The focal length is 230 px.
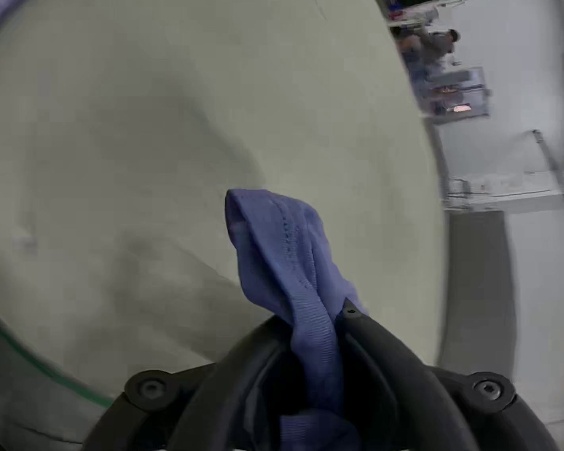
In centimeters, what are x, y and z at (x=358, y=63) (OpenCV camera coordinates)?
(16.8, -37.9, 41.8)

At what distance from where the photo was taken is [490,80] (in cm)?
351.8

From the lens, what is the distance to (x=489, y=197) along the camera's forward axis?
5.402 m

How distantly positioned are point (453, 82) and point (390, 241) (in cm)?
723.0

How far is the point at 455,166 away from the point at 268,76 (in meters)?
8.867

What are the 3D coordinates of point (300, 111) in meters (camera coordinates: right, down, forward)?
(0.021, -0.147, 0.267)

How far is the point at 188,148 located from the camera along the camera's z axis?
169mm

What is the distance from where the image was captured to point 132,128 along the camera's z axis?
0.443 feet

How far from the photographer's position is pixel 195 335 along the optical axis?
0.538 ft

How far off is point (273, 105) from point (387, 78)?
619mm

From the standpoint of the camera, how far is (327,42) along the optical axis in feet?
1.069

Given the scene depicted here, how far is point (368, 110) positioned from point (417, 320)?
26.77 inches

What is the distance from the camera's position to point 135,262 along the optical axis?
0.139 metres

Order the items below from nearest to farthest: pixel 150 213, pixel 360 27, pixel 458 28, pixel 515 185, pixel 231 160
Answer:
1. pixel 150 213
2. pixel 231 160
3. pixel 360 27
4. pixel 458 28
5. pixel 515 185

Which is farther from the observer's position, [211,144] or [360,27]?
[360,27]

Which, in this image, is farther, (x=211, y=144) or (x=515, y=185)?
(x=515, y=185)

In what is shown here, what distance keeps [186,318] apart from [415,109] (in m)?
1.331

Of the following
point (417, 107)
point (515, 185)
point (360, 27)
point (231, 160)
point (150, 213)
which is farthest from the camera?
point (515, 185)

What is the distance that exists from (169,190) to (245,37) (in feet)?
0.640

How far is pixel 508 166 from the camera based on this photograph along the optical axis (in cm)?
496.9

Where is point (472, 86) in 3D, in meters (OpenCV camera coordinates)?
(5.345, -3.923, 4.015)

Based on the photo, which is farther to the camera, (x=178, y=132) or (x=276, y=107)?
(x=276, y=107)

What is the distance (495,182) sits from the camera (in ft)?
17.849
